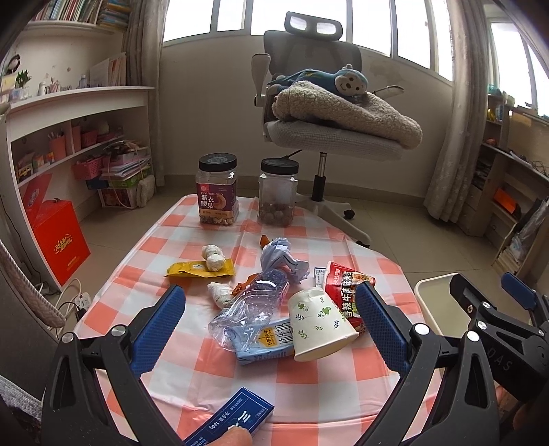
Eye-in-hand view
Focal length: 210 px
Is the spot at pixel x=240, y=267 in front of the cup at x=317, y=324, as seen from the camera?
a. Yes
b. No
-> b. No
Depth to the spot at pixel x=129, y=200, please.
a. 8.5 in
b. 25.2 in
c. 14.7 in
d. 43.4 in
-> d. 43.4 in
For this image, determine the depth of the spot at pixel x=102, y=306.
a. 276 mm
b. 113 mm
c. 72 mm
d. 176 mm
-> a. 276 mm
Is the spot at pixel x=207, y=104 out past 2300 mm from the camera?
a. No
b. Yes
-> a. No
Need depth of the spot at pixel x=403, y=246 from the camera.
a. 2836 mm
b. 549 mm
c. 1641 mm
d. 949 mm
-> d. 949 mm
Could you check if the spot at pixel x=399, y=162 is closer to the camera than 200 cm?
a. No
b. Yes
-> b. Yes
